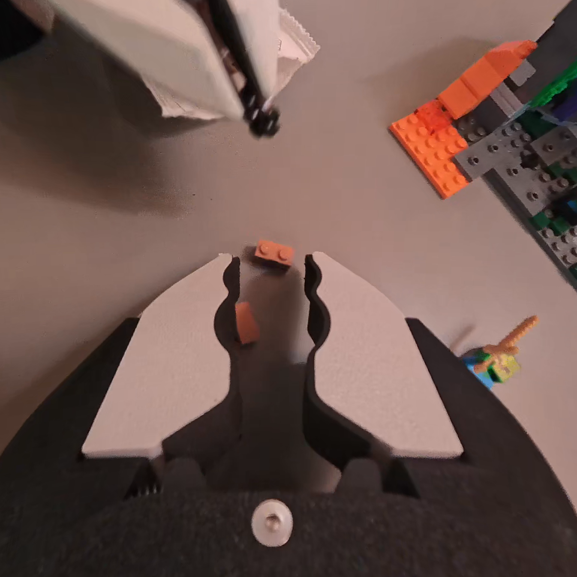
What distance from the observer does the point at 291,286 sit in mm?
152

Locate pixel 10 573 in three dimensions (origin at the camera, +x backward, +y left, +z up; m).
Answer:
(-0.047, 0.039, -0.039)

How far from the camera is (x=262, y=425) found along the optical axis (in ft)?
0.446

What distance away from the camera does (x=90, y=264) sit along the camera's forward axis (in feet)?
0.443

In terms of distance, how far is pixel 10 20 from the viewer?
0.140 metres

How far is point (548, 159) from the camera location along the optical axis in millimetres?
196

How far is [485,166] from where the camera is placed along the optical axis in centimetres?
18.4

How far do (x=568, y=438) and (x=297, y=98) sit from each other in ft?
0.676

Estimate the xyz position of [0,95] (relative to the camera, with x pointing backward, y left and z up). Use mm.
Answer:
(-142, 127, 85)

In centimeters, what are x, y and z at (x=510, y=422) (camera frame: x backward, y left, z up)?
(-7.1, -4.3, -2.6)

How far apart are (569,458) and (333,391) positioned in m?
0.153

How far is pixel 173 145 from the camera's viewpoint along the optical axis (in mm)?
155

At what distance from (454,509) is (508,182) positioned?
0.179m

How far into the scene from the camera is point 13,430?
0.382 ft

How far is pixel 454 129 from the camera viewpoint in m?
0.188

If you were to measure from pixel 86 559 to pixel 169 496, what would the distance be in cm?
1.2
